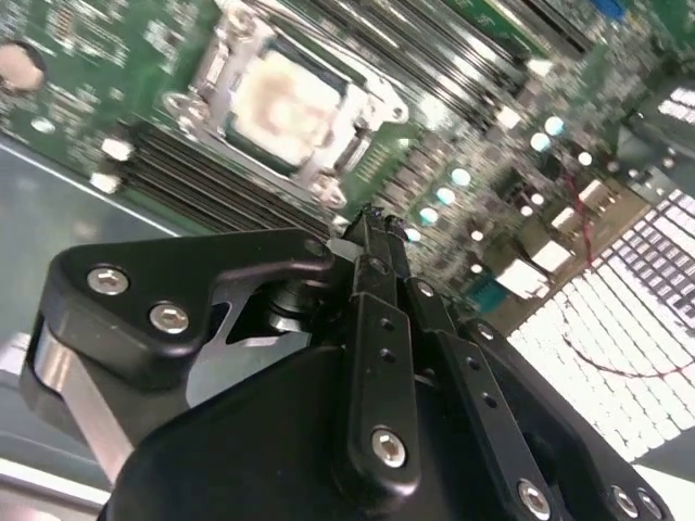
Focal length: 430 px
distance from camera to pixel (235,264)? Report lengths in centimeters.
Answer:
9.0 centimeters
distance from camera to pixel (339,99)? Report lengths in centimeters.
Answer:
20.1 centimeters
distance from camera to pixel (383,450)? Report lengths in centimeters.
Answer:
6.2 centimeters
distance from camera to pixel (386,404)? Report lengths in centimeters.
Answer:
7.0 centimeters
